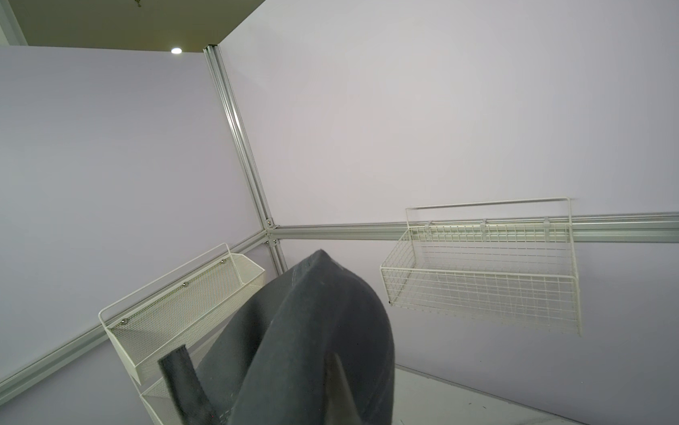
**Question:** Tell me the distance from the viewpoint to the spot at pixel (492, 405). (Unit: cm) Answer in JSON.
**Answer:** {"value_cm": 62.7}

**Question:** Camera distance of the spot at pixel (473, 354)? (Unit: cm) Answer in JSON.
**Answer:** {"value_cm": 66.0}

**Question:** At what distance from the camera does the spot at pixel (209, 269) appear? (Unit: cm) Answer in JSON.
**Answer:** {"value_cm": 71.3}

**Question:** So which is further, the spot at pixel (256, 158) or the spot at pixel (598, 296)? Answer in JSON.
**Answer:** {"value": "spot at pixel (256, 158)"}

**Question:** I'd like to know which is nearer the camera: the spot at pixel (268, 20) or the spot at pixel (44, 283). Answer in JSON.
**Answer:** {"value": "spot at pixel (44, 283)"}

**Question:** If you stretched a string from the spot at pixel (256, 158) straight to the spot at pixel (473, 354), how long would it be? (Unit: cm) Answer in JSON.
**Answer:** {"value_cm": 75.5}

